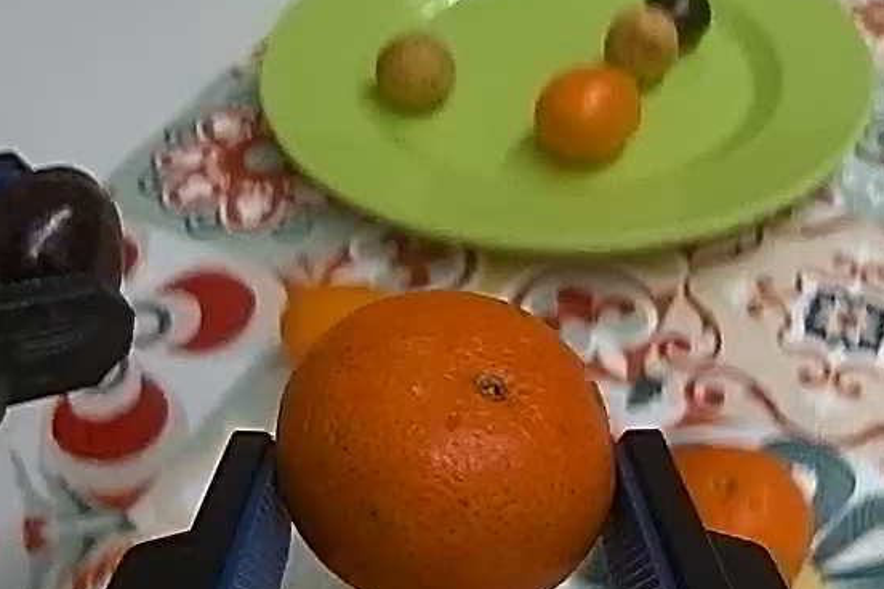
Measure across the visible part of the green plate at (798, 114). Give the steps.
Actual size ~ 21.6 cm
Edge pixels: (251, 74), (873, 90)
Size in the image = sqrt((873 - 251)**2 + (90 - 74)**2) = 622 px
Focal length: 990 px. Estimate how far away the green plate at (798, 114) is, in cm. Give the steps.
Distance from the camera = focal length * actual size / size in the image = 990 * 21.6 / 622 = 34.4 cm
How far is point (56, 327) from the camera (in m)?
0.129
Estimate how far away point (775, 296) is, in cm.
27.3
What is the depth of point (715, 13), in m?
0.378
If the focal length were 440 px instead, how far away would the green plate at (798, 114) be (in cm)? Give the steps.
Distance from the camera = focal length * actual size / size in the image = 440 * 21.6 / 622 = 15.3 cm
